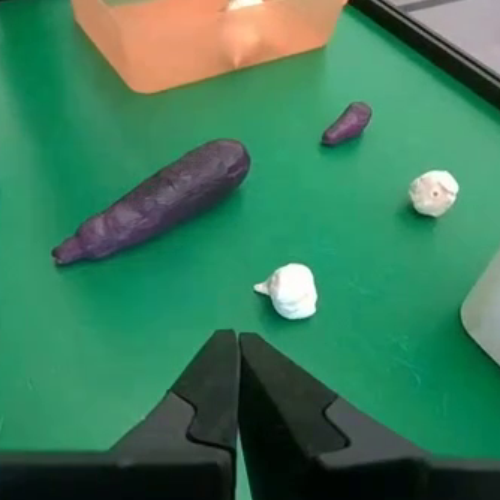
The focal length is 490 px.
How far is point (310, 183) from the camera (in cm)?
39.7
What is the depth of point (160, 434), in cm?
6.1
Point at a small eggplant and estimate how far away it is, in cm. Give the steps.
Position in the image: (348, 127)
Edges: (330, 146), (367, 106)
Span in the image = sqrt((367 - 330)^2 + (146 - 106)^2) = 54 px
Actual span: about 4.9 cm
Depth = focal length * actual span / span in the image = 490 * 4.9 / 54 = 44.5 cm
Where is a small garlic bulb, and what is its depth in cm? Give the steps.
Position in the image: (434, 187)
Edges: (416, 209), (450, 175)
Span in the image = sqrt((450 - 416)^2 + (209 - 175)^2) = 48 px
Actual span: about 3.5 cm
Depth = focal length * actual span / span in the image = 490 * 3.5 / 48 = 35.7 cm
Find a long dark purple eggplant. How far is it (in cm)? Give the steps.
Position in the image: (190, 183)
Edges: (60, 264), (246, 151)
Span in the image = sqrt((246 - 60)^2 + (264 - 151)^2) = 218 px
Actual span: about 15.7 cm
Depth = focal length * actual span / span in the image = 490 * 15.7 / 218 = 35.3 cm
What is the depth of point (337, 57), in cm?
51.5
